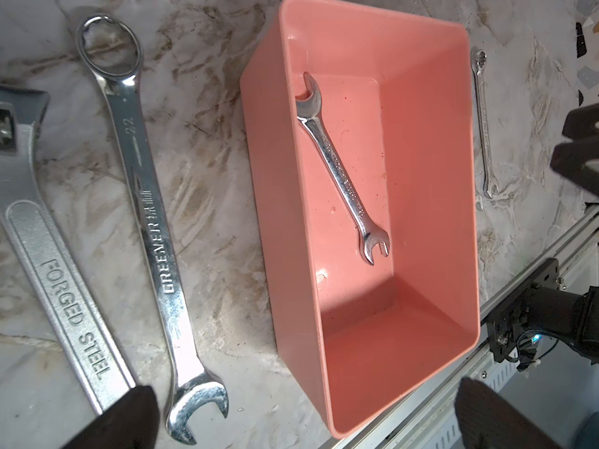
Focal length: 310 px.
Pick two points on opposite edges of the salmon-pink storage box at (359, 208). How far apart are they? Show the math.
Real size ≈ 23.2 cm
Opposite edges: (353, 3), (367, 421)
Size in pixels = √((367 − 353)² + (421 − 3)²) = 418 px
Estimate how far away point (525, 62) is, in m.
0.437
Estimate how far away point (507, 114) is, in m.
0.422
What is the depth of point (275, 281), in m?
0.227
